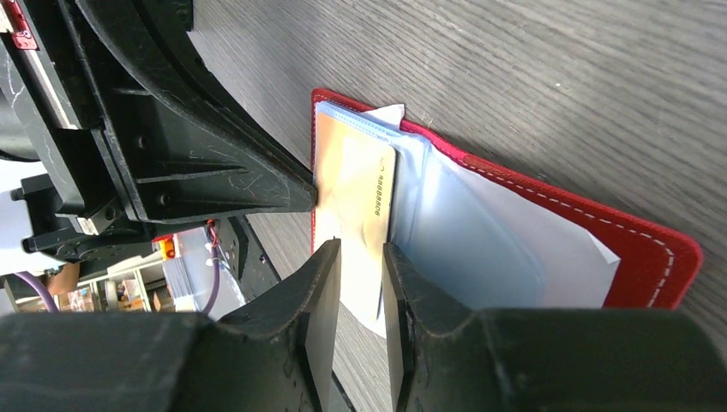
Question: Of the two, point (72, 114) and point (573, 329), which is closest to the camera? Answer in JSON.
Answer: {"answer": "point (573, 329)"}

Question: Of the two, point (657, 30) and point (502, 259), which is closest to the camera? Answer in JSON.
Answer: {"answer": "point (657, 30)"}

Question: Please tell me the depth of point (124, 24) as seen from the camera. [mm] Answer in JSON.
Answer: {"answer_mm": 133}

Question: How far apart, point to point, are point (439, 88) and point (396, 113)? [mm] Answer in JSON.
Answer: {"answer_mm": 22}

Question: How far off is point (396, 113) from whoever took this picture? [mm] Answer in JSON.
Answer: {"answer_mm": 139}

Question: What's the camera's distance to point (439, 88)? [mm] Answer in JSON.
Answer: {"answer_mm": 121}

